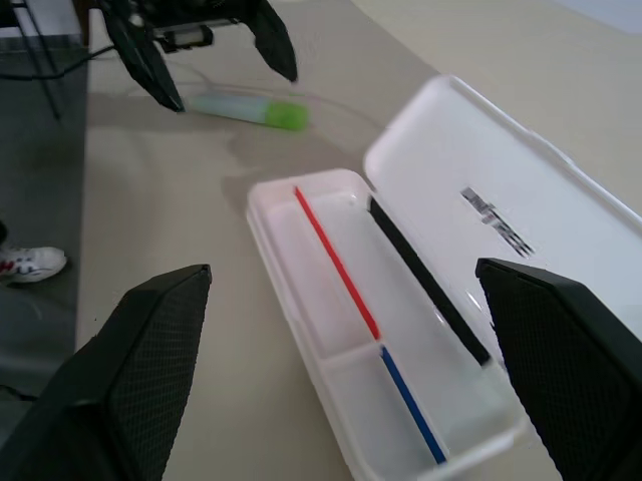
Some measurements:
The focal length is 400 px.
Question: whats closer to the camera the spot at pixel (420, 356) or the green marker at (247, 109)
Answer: the spot at pixel (420, 356)

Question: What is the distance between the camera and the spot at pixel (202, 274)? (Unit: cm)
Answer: 9.7 centimetres

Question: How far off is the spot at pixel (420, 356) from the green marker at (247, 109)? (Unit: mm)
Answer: 274 millimetres

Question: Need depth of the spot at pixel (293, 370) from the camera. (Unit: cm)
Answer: 21.2 centimetres

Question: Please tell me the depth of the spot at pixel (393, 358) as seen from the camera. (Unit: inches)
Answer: 8.0 inches

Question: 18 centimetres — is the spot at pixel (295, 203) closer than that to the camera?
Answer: no

